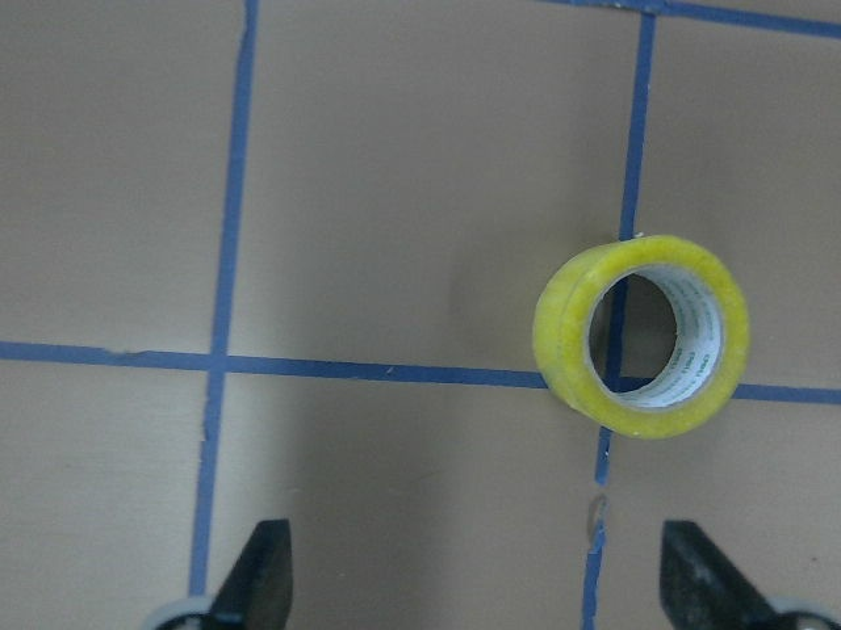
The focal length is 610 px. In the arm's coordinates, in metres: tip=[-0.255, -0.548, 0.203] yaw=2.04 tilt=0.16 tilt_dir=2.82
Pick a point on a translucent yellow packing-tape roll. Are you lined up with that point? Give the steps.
Translucent yellow packing-tape roll: pixel (699, 379)
Going straight down, the gripper lands at: (407, 412)
Error right in the picture ≈ 0.163 m
Error up in the picture ≈ 0.019 m
Picture right, in the arm's axes = (cos(yaw), sin(yaw)) = (cos(2.04), sin(2.04)) = (-0.452, 0.892)
Picture up, in the arm's axes = (-sin(yaw), cos(yaw)) = (-0.892, -0.452)
Move = error right × picture right + error up × picture up = 0.163 × (-0.452, 0.892) + 0.019 × (-0.892, -0.452) = (-0.091, 0.137) m
New position = tip + move = (-0.255, -0.548) + (-0.091, 0.137) = (-0.346, -0.411) m
Length of the move = √((-0.091)² + 0.137²) = 0.164 m
Lined up (within 0.02 m)? 0.164 ≥ 0.02, so no
